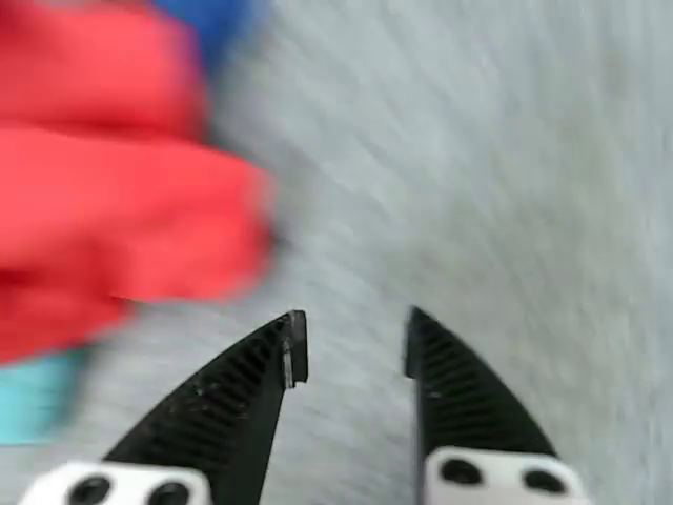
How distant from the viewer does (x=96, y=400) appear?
21.3 centimetres

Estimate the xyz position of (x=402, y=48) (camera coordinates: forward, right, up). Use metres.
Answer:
(0.226, 0.036, 0.093)

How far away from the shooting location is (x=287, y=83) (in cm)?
22.4

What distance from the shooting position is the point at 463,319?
230 mm

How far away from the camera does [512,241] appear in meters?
0.23

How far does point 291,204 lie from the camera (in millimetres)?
223

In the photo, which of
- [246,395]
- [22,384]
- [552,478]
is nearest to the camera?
[552,478]

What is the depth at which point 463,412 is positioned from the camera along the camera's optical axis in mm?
89

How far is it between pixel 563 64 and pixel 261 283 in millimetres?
177

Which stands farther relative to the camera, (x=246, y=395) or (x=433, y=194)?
(x=433, y=194)

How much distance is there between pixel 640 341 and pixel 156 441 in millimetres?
240

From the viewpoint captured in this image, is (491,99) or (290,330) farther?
(491,99)

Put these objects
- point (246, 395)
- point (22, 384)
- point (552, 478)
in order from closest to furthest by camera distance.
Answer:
point (552, 478)
point (246, 395)
point (22, 384)

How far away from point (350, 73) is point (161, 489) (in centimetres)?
19.8

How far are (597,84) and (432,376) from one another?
0.20 m

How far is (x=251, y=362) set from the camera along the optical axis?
109 mm

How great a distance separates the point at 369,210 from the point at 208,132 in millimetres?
83

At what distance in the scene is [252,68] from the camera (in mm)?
223

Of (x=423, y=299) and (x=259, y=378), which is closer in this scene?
(x=259, y=378)

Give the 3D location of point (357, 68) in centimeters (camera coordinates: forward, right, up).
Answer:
(22.7, 1.5, 8.4)

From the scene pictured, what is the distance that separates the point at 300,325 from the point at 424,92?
0.15 meters

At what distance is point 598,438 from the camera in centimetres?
23.5

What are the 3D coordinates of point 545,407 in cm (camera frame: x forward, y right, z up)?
(23.4, 10.7, -7.8)
